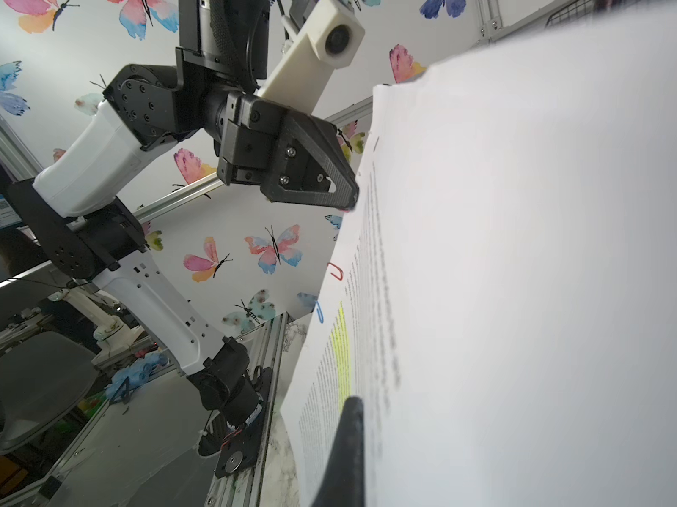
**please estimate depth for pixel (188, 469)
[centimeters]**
approximately 52 cm

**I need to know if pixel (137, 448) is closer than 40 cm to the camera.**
no

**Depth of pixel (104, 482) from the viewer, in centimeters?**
approximately 59 cm

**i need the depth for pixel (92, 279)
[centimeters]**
approximately 40 cm

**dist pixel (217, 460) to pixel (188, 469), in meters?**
approximately 0.06 m

